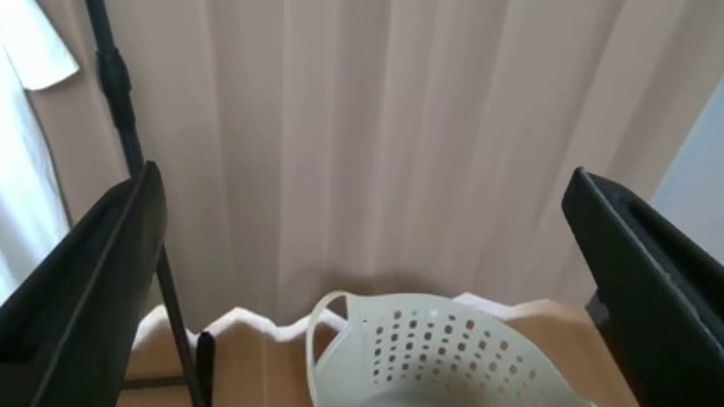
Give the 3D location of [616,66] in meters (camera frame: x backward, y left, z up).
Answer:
(-0.984, -0.435, 0.234)

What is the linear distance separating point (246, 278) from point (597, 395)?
849 millimetres

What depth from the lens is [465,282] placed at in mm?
1373

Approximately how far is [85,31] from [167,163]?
0.821ft

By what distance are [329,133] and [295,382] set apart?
0.601 metres

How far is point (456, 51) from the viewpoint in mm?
907

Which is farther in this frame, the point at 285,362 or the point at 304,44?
the point at 285,362

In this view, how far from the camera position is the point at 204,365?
1.234m

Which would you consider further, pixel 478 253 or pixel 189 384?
pixel 478 253

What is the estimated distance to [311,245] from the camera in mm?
1182

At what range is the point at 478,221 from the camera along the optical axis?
1.213m

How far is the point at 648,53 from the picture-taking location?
3.208ft

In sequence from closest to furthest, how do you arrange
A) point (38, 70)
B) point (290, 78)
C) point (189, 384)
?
point (38, 70)
point (290, 78)
point (189, 384)

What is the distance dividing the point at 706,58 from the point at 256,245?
88.9 cm

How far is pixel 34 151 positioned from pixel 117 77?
0.327m

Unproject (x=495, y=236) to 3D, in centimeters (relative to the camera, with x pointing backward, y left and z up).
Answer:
(-125.7, -29.6, -7.3)

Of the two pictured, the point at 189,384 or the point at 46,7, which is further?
the point at 189,384

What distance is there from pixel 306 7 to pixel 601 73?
1.726ft

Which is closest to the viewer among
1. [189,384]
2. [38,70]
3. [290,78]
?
[38,70]

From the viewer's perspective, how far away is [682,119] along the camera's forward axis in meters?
1.062

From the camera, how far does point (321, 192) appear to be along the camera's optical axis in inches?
42.84

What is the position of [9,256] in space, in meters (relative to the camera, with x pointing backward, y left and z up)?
(-0.796, 0.528, -0.080)

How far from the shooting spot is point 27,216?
86.4cm
